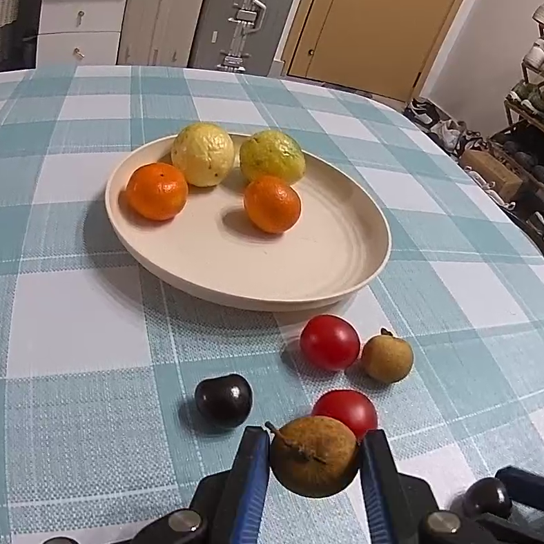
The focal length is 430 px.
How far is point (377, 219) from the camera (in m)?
0.358
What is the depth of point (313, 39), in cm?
242.4
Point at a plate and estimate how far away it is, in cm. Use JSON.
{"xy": [212, 254], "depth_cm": 29.8}
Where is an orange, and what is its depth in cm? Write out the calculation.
Location: (274, 208)
Endpoints: (250, 183), (292, 225)
Apparent span = √((292 - 250)² + (225 - 183)²) = 59 px
Physical span ≈ 4.6 cm
Depth = focal length · physical span / apparent span = 430 · 4.6 / 59 = 33.5 cm
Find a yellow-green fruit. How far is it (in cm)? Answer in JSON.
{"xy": [201, 148], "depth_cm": 31.0}
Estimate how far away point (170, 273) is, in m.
0.236
